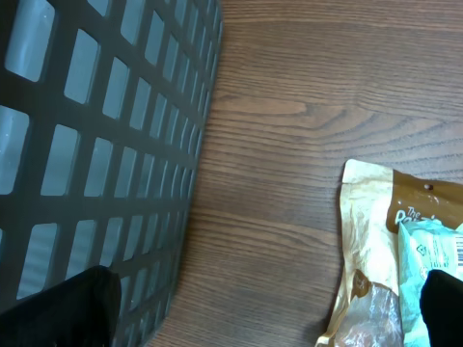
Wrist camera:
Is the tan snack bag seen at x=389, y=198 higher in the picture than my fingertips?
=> Yes.
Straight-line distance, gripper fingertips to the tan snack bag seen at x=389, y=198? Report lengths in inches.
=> Approximately 8.2 inches.
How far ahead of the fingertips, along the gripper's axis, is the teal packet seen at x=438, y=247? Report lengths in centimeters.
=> Approximately 12.5 centimeters.
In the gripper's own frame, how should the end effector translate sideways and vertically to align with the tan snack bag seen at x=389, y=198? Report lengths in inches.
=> 4.3 inches right, then 2.6 inches down.
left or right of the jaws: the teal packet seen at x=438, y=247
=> Right.
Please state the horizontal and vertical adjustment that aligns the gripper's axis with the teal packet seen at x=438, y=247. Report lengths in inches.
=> 5.4 inches right, then 3.5 inches down.
